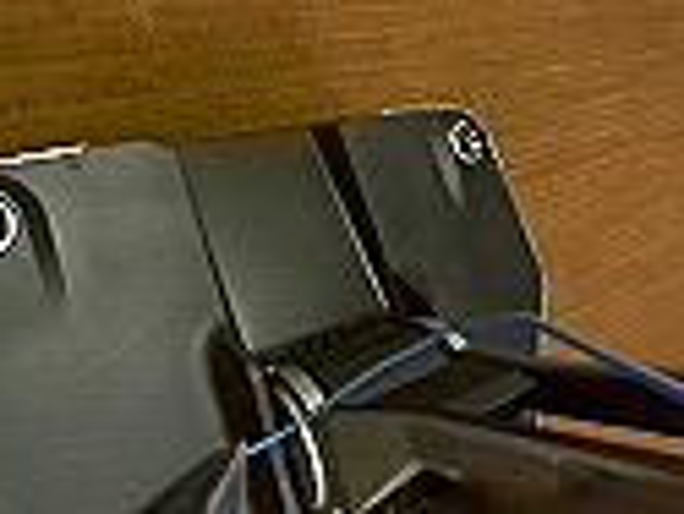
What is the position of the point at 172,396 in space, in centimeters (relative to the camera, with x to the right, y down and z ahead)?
(-14.5, 11.9, 41.7)

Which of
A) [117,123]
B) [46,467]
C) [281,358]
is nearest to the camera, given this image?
[46,467]

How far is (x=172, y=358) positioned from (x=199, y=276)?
77 mm

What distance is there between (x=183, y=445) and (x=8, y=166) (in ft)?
0.906

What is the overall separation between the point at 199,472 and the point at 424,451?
0.763ft

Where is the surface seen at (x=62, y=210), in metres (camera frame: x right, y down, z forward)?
(-0.240, -0.040, 0.414)

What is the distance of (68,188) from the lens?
1.383 feet

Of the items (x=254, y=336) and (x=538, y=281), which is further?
(x=538, y=281)

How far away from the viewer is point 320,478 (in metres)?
0.372

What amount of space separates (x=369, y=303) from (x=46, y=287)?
0.319 metres

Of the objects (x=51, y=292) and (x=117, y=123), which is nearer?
(x=51, y=292)

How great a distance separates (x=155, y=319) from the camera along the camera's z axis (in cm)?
42.7

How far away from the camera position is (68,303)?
1.320 ft

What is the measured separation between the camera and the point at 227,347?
0.442 m

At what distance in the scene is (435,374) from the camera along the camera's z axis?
1.305 ft

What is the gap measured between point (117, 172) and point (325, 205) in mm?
229

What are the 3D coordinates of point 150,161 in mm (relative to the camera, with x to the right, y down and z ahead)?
(-181, -91, 461)

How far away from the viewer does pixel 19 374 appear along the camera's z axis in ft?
1.240

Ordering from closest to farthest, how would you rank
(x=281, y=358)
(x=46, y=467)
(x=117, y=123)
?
1. (x=46, y=467)
2. (x=281, y=358)
3. (x=117, y=123)

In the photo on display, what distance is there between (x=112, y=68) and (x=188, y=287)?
44.7 centimetres

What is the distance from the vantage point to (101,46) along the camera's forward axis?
0.709 meters

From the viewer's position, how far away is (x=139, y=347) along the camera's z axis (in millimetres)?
417

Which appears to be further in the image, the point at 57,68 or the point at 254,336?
the point at 57,68
